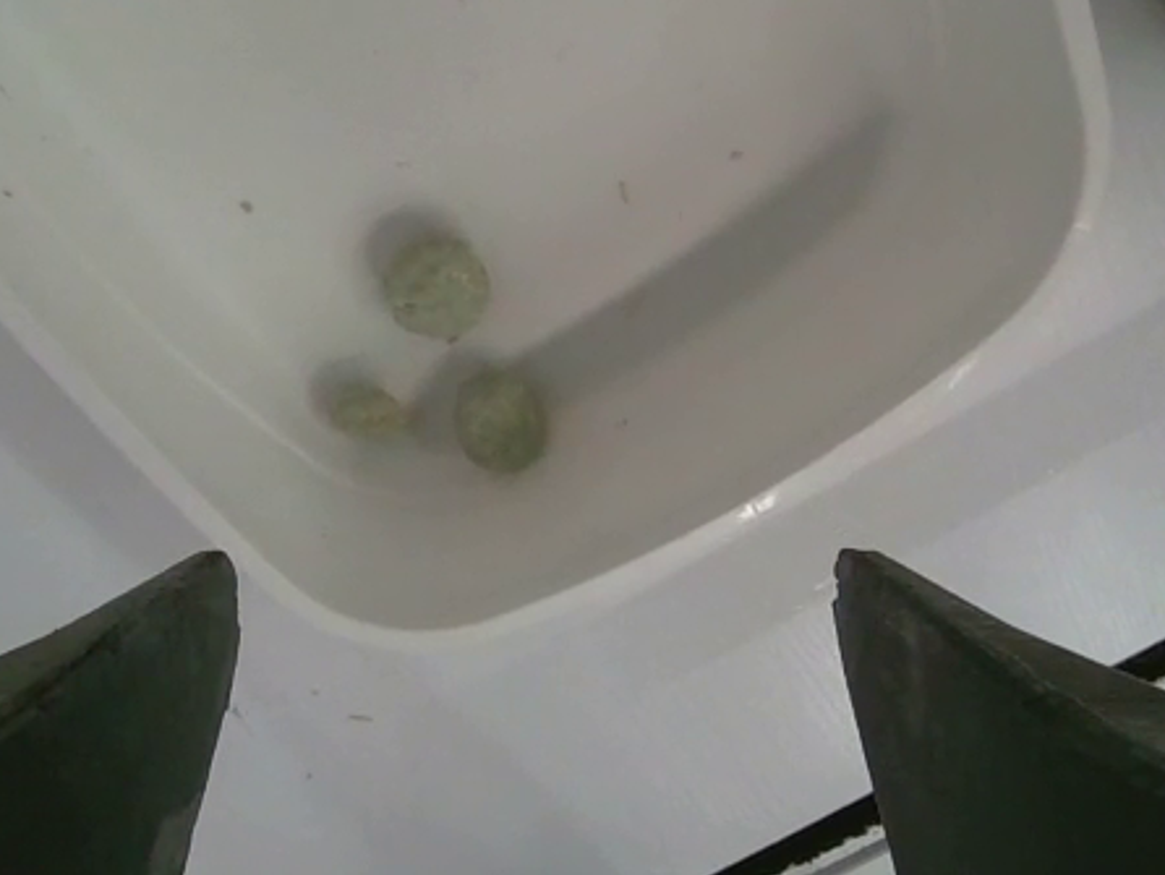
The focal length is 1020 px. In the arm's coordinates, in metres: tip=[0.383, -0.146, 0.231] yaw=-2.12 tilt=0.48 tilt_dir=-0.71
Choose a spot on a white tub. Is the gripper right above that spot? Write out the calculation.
White tub: pixel (740, 87)
Going straight down, the gripper lands at: (487, 262)
Gap right in the image ≈ 0.083 m
Gap up in the image ≈ 0.053 m
Image right, in the arm's axes = (cos(yaw), sin(yaw)) = (cos(-2.12), sin(-2.12)) = (-0.522, -0.853)
Image up, in the arm's axes = (-sin(yaw), cos(yaw)) = (0.853, -0.522)
Move = gap right · image right + gap up · image up = 0.083 · (-0.522, -0.853) + 0.053 · (0.853, -0.522) = (0.002, -0.098) m
Target = tip + move = (0.383, -0.146) + (0.002, -0.098) = (0.385, -0.244) m
Distance to move = √(0.002² + (-0.098)²) = 0.098 m
Lined up (within 0.02 m)? 0.098 ≥ 0.02, so no
